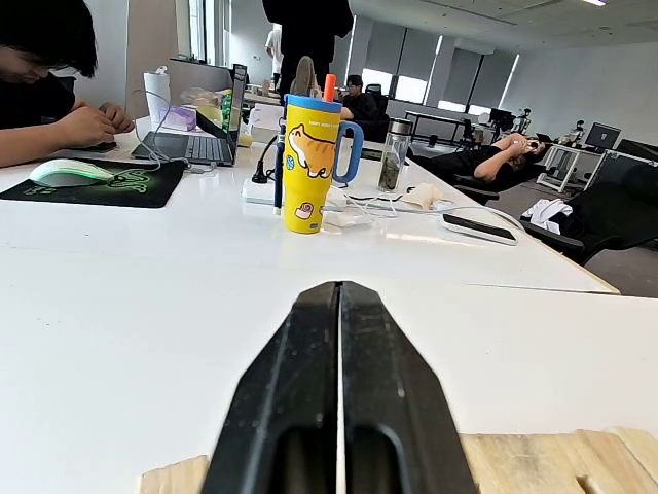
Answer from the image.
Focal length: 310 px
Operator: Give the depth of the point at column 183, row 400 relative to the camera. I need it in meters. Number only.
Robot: 0.234
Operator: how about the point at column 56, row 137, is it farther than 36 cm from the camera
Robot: yes
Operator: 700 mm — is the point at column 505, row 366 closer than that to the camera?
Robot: yes
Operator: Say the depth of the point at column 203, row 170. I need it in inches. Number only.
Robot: 29.7
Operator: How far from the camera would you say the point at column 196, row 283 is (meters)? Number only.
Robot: 0.365
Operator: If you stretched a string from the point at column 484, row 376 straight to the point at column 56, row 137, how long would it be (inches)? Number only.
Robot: 35.1
